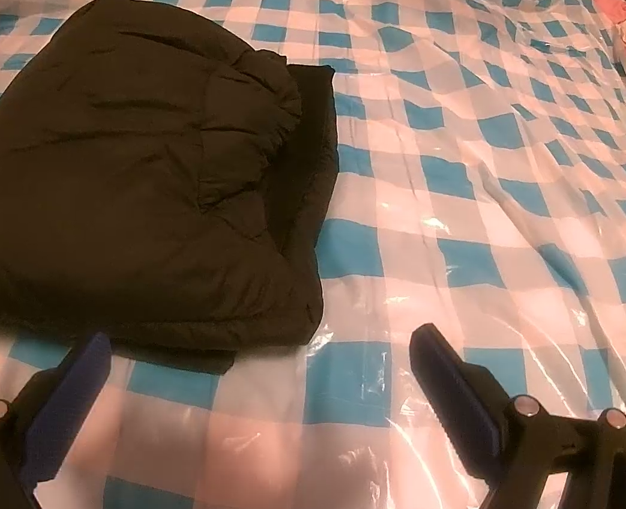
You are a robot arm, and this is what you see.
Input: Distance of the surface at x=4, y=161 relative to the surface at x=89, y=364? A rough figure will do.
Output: Around 18cm, point to point.
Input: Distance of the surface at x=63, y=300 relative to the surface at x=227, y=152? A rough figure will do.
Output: Around 13cm, point to point.
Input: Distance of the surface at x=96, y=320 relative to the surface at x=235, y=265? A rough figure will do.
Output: Around 9cm, point to point.
